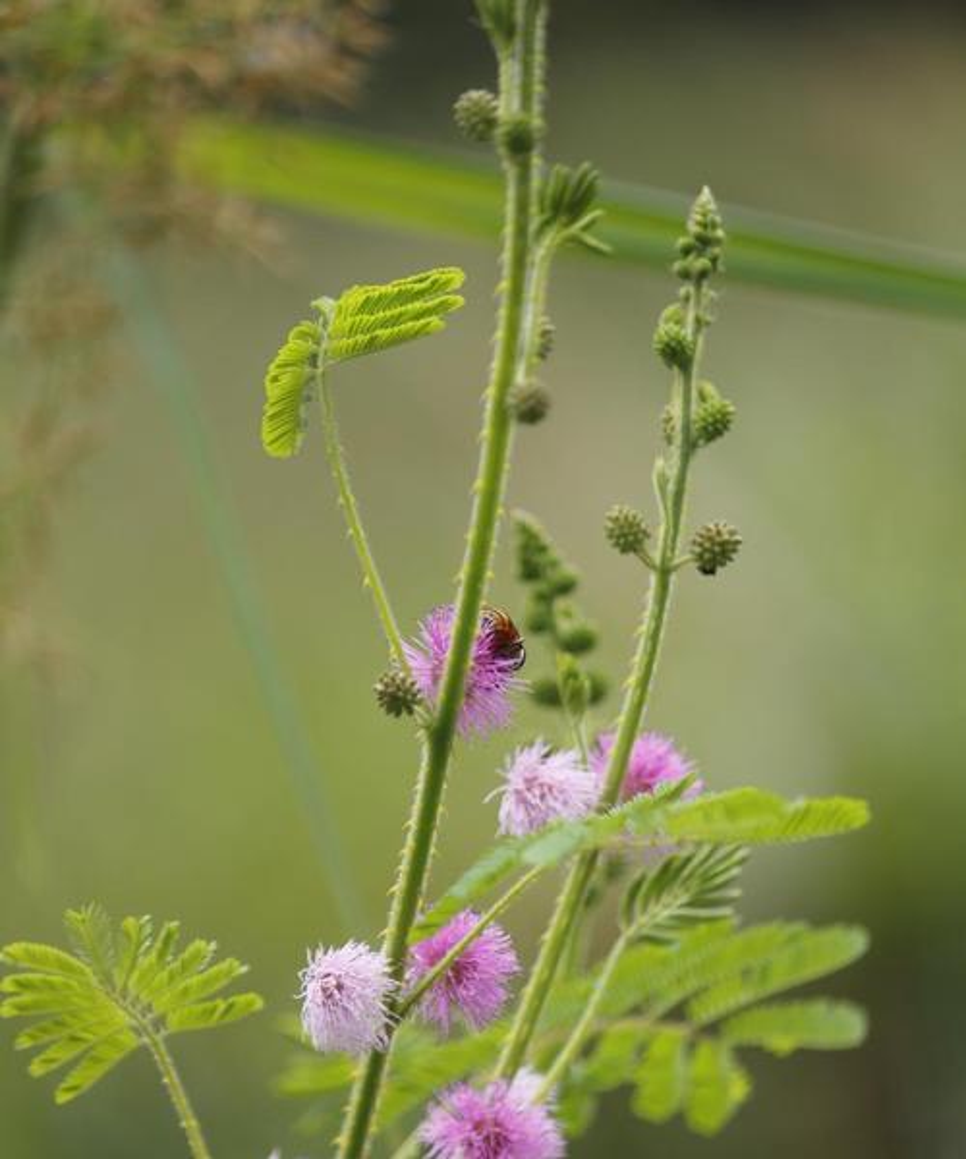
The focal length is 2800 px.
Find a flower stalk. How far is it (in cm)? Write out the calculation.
Position in the image: (630, 707)
Edge pixels: (509, 1073), (700, 284)
Size in pixels = √((700 − 509)² + (1073 − 284)²) = 812 px
True size ≈ 10.9 cm
Depth = focal length × true size / size in pixels = 2800 × 10.9 / 812 = 37.6 cm
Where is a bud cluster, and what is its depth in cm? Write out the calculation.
Position in the image: (555, 613)
Edge pixels: (524, 512), (572, 707)
Size in pixels = √((572 − 524)² + (707 − 512)²) = 201 px
True size ≈ 3.0 cm
Depth = focal length × true size / size in pixels = 2800 × 3.0 / 201 = 41.8 cm
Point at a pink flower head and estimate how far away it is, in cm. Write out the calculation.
Position in the image: (480, 675)
Edge pixels: (422, 621), (509, 721)
Size in pixels = √((509 − 422)² + (721 − 621)²) = 133 px
True size ≈ 1.8 cm
Depth = focal length × true size / size in pixels = 2800 × 1.8 / 133 = 37.9 cm
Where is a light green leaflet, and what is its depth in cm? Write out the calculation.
Position in the image: (348, 340)
Edge pixels: (261, 424), (451, 267)
Size in pixels = √((451 − 261)² + (424 − 267)²) = 246 px
True size ≈ 3.4 cm
Depth = focal length × true size / size in pixels = 2800 × 3.4 / 246 = 38.7 cm
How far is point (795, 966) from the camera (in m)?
0.48
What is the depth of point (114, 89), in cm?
63.3
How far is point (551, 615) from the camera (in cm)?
42.2
